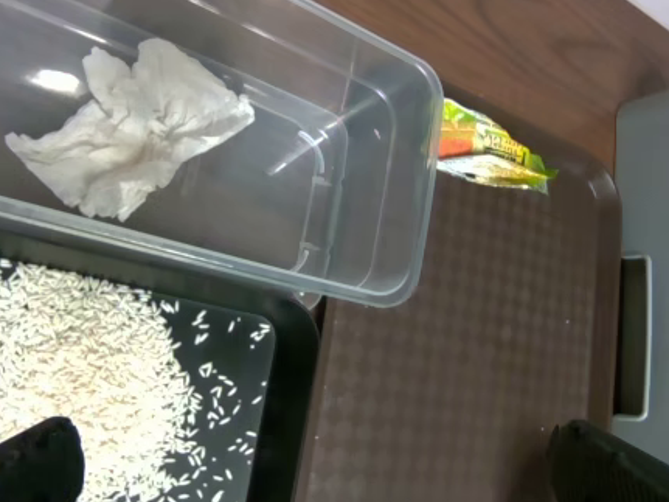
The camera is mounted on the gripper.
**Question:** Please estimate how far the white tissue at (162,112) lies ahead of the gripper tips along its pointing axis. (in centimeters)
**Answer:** roughly 21.0 cm

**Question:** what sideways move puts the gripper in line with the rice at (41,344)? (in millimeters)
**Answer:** left by 142 mm

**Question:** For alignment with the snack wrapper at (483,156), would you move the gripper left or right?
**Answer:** right

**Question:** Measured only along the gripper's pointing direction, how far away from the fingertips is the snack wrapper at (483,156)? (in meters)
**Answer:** roughly 0.327 m

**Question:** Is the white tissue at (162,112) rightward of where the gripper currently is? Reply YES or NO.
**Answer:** NO

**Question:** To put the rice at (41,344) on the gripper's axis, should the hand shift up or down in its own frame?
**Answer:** down

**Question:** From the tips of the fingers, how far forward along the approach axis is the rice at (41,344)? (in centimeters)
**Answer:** roughly 14.5 cm

